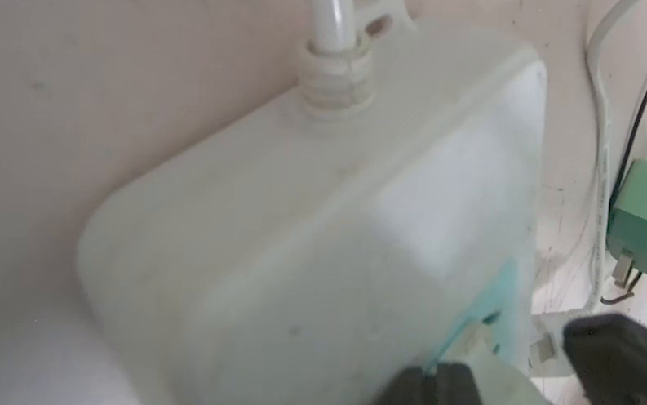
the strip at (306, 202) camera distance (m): 0.072
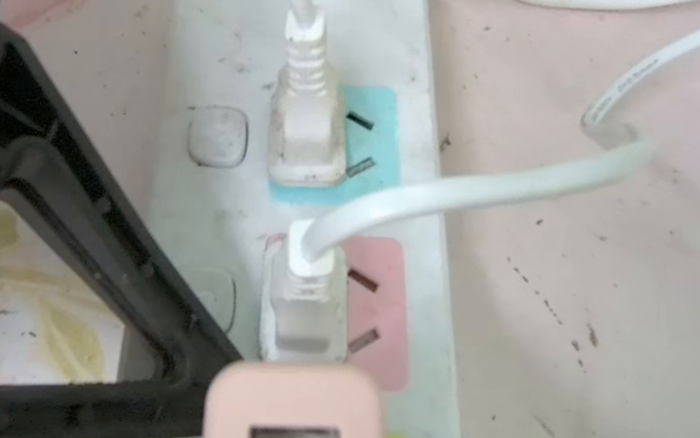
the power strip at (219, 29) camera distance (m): 0.187
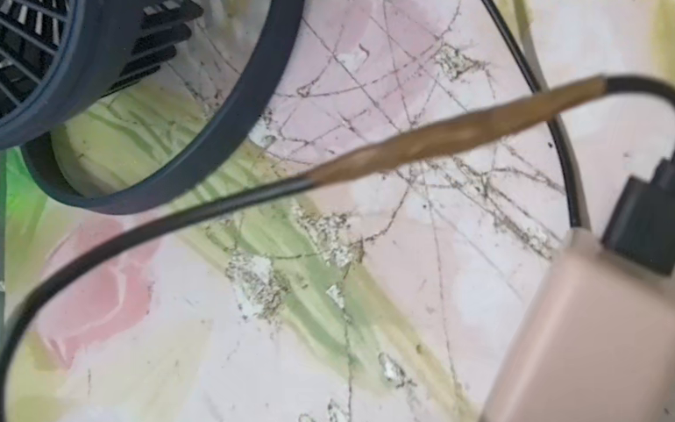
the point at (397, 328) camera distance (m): 0.168
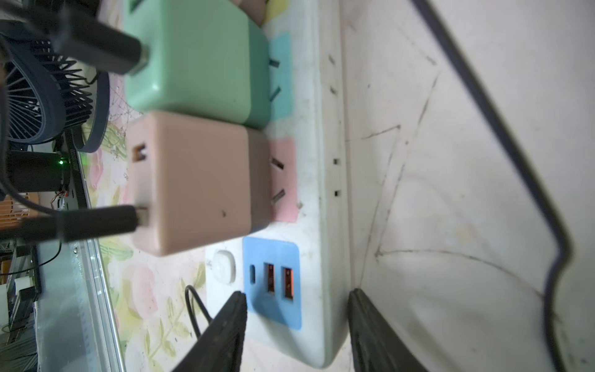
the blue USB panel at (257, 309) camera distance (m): 0.095
